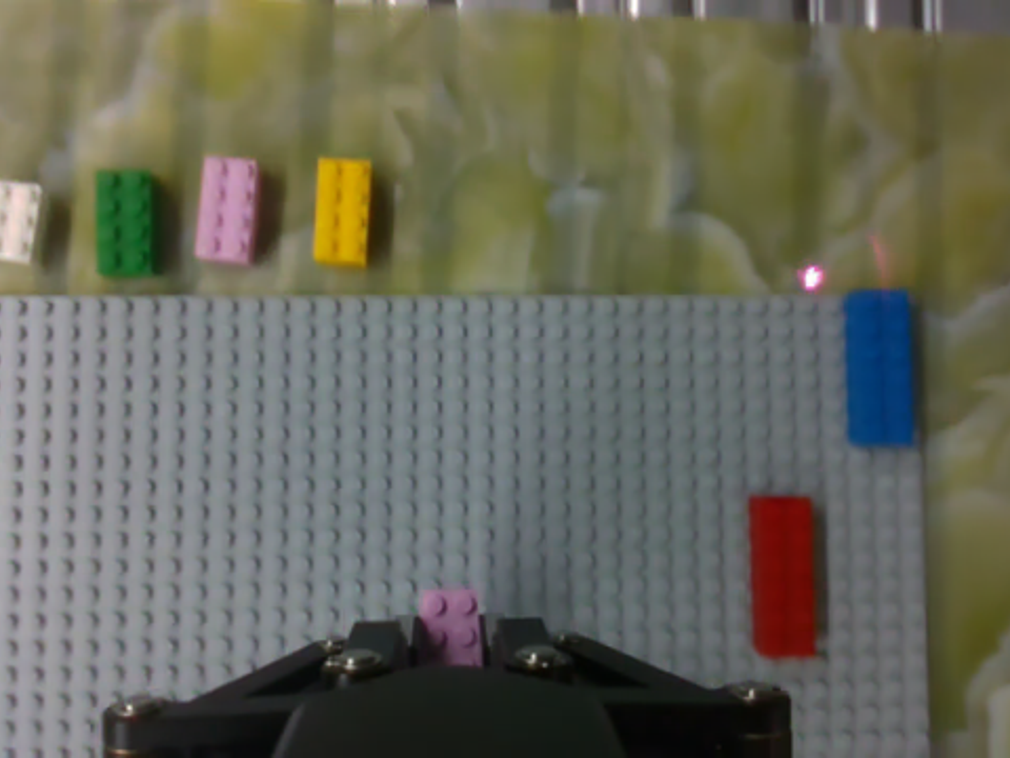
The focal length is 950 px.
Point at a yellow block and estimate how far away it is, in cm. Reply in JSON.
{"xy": [341, 175], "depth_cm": 29.5}
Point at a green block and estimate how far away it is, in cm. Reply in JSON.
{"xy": [127, 230], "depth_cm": 28.9}
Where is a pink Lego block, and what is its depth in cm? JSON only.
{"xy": [230, 198], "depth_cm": 29.3}
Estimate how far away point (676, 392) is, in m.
0.301
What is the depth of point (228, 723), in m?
0.129
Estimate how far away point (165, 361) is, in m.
0.295
